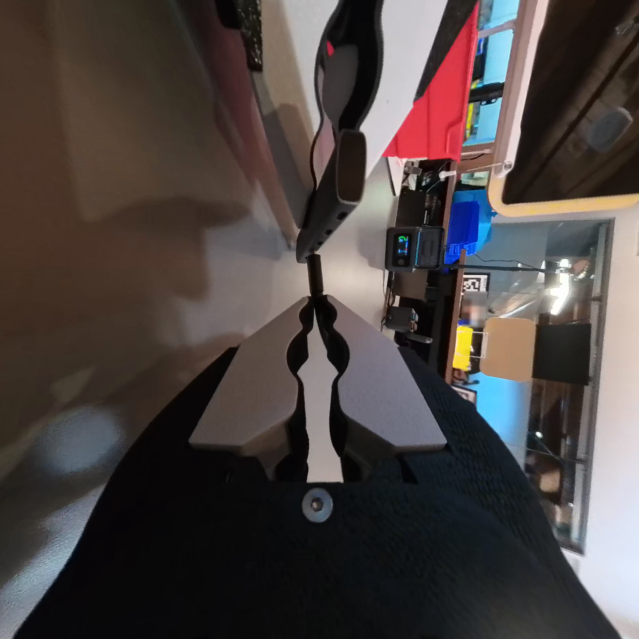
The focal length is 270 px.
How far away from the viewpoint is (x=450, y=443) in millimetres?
65

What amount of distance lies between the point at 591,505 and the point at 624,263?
8.658 ft

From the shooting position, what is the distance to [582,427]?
302.2 cm

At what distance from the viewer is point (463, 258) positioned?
1.600 meters

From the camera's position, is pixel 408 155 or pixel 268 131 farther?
pixel 408 155

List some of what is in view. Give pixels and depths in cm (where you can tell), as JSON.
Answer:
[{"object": "black cable plug", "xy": [316, 276]}, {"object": "hub", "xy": [327, 222], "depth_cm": 9.7}]

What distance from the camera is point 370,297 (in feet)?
1.373

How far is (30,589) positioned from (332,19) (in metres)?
0.204

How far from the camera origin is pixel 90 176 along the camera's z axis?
0.085 m

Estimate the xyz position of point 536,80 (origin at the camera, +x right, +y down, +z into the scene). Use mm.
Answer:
(2363, -2599, 2913)

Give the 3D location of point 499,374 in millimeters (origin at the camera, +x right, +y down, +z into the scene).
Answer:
(988, 302, 1470)

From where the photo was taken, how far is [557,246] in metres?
3.327

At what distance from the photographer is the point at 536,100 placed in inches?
116.61

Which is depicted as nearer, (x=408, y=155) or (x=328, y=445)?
(x=408, y=155)

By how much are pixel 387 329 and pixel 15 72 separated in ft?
1.881

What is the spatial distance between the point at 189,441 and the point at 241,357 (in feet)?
0.102

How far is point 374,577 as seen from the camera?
42 millimetres

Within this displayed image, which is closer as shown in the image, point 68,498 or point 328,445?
point 68,498
